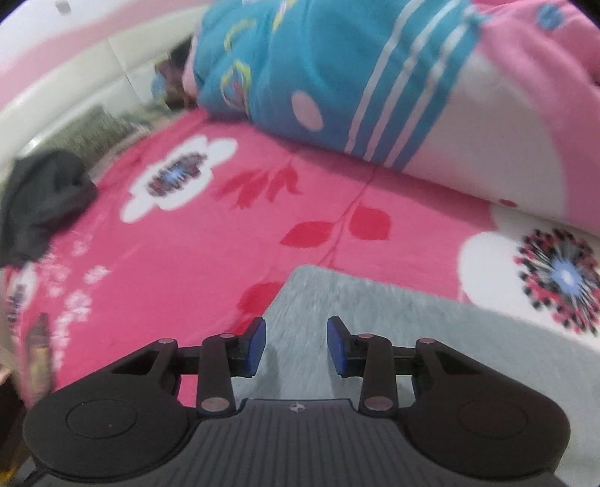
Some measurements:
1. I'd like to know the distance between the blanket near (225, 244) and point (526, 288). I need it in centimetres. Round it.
33 centimetres
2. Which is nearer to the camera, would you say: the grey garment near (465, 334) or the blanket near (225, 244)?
the grey garment
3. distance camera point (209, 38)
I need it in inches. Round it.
22 inches
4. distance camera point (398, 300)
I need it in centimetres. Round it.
20 centimetres
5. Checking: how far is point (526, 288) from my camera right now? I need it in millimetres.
202 millimetres
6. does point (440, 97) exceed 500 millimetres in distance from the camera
no
